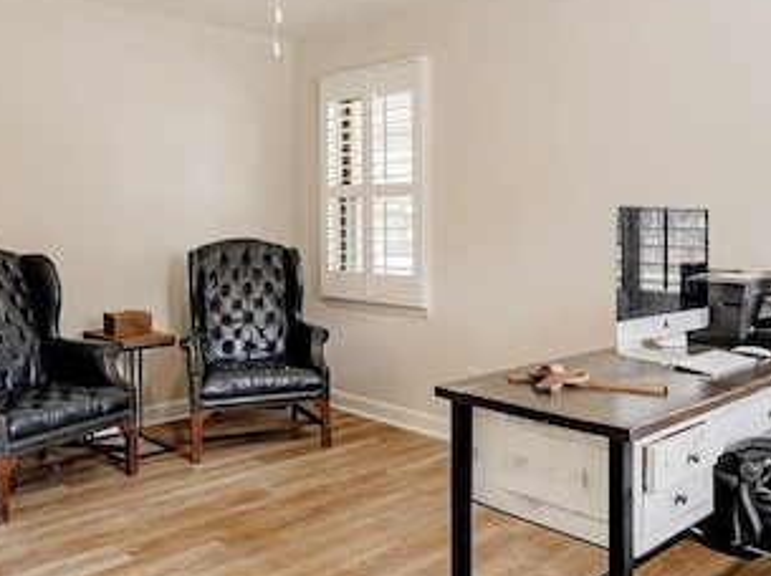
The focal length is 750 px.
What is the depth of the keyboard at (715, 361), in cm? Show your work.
Edge pixels: (678, 361), (753, 366)
Actual size ≈ 23.1 cm
Size in the image = √((753 − 678)² + (366 − 361)²) = 75 px
Distance = focal length × actual size / size in the image = 750 × 23.1 / 75 = 231.0 cm
